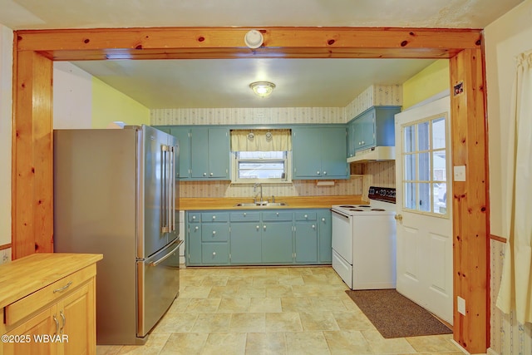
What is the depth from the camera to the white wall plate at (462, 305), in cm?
185.7
